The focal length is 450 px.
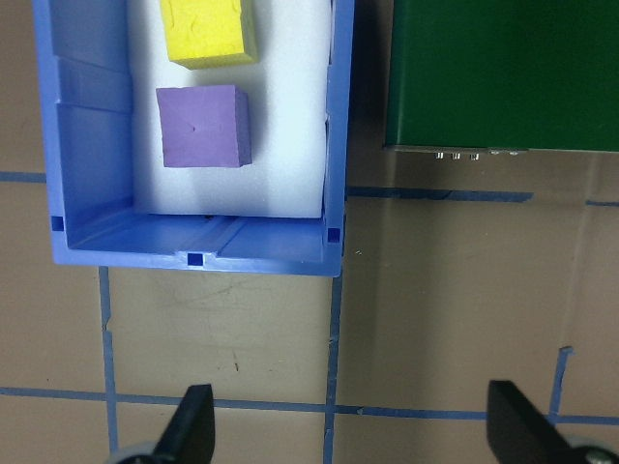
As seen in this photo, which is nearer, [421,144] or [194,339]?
[421,144]

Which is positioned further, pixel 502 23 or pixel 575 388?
pixel 575 388

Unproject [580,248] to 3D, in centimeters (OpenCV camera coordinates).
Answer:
(26.5, 1.6, 44.3)

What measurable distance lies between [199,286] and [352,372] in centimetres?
18.7

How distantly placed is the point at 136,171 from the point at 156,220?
48mm

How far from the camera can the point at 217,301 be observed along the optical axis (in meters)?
0.470

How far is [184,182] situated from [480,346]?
342 millimetres

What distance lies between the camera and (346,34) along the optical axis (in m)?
0.278

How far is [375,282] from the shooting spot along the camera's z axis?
0.459 m

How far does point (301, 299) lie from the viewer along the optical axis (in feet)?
1.528

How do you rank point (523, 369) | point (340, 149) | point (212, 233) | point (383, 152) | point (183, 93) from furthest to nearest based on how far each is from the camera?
1. point (523, 369)
2. point (383, 152)
3. point (212, 233)
4. point (183, 93)
5. point (340, 149)

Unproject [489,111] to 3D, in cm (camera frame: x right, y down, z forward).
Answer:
(13.8, -9.5, 35.0)

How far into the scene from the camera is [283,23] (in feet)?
1.240

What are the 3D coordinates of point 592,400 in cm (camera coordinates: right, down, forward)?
(30.0, 18.1, 48.0)

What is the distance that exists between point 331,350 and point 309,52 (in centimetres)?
29.6

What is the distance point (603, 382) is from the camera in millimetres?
474

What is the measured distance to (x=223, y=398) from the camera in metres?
0.496

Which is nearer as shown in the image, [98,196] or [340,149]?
[340,149]

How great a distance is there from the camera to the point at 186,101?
336mm

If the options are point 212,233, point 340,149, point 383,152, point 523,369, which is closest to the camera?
point 340,149

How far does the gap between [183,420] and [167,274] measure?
1.200 feet

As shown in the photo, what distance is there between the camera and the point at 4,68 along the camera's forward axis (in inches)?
16.72
